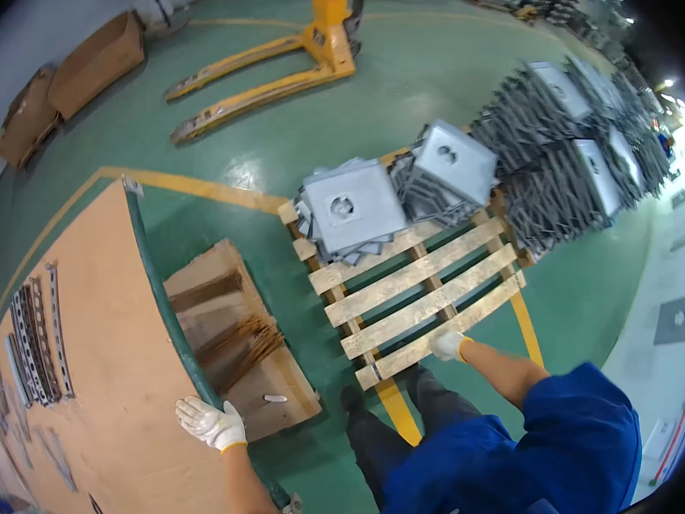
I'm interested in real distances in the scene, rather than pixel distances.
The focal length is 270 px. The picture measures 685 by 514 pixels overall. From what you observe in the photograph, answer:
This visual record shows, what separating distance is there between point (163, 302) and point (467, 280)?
4.104ft

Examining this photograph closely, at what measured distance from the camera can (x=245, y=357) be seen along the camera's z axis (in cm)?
100.0

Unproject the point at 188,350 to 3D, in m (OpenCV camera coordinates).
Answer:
(-0.370, 0.225, 0.533)

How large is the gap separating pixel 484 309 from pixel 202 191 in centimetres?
161.0

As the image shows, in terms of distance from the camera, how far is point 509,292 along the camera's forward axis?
122.1 cm

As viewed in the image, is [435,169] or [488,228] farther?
[488,228]

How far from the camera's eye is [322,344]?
1174mm

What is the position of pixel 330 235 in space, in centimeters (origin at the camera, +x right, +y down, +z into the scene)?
(-4.4, -8.0, 99.6)

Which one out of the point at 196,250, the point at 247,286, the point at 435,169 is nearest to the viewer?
the point at 435,169

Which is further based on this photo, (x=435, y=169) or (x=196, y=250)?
(x=196, y=250)

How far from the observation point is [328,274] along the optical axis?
116.1 cm

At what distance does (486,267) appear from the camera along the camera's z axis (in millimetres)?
1229

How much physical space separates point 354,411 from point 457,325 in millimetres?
636

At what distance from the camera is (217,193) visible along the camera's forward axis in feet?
4.20

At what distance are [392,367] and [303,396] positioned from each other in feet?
1.37

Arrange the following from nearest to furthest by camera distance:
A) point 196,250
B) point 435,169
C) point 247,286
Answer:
point 435,169 → point 247,286 → point 196,250

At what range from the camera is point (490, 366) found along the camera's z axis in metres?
0.42

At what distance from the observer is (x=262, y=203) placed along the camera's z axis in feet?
4.18

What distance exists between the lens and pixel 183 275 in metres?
1.07

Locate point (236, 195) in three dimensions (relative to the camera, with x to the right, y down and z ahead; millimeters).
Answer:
(-547, -330, 1283)

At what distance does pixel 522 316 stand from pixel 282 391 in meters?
1.34

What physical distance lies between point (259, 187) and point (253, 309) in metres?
0.63
